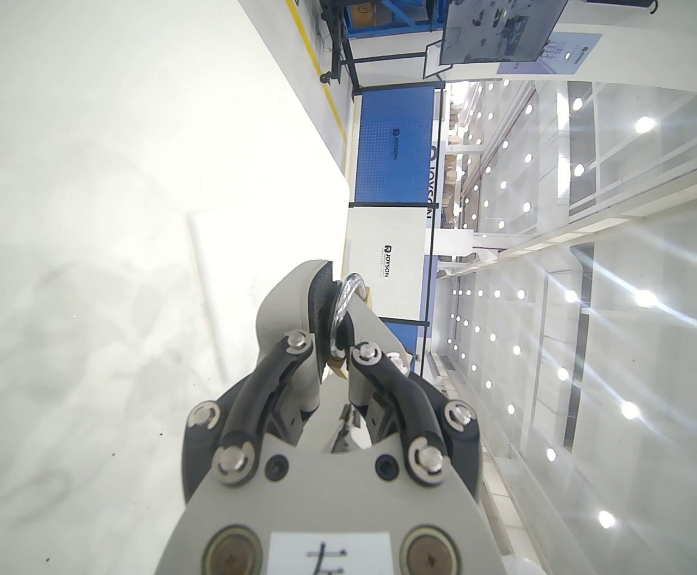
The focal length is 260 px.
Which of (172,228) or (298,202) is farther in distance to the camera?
(298,202)

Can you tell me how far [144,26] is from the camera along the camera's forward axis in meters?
0.156

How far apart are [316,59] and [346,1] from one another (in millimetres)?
457

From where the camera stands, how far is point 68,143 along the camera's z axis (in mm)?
132

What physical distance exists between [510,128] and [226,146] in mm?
6397

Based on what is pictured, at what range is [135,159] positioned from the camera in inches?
6.74

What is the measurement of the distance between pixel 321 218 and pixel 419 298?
9.102 ft

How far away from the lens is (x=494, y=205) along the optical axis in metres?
5.492

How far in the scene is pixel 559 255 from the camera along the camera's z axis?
4.047 meters

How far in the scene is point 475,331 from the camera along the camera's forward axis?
21.024 feet

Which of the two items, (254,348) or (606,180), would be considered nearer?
(254,348)

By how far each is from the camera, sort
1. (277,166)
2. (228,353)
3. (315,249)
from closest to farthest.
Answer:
(228,353), (277,166), (315,249)

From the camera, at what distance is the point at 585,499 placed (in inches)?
127.83

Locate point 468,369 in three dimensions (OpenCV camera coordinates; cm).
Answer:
(338.3, 213.3, 668.5)

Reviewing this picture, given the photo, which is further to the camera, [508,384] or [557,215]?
[508,384]

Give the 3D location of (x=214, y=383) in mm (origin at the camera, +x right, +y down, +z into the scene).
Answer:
(-139, 106, 285)

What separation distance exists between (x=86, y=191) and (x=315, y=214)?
400 millimetres

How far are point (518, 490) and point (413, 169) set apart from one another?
19.795 feet

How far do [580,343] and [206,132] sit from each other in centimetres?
511.0

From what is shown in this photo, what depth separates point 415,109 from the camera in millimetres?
3064

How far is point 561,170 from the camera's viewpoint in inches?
146.18

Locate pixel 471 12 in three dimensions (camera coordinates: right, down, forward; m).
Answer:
(0.924, -1.920, 1.639)

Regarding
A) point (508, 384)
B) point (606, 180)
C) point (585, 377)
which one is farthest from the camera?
point (508, 384)
